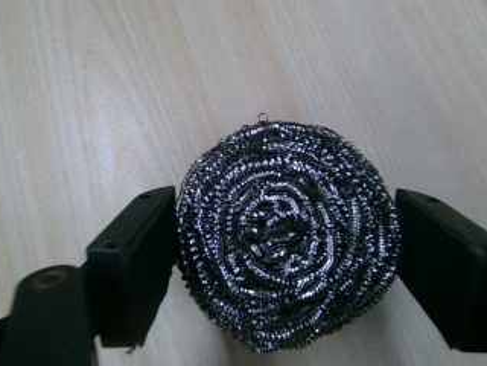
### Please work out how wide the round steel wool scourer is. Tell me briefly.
Somewhere near 0.053 meters.

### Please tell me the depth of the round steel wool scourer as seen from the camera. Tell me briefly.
It's roughly 0.079 meters from the lens.

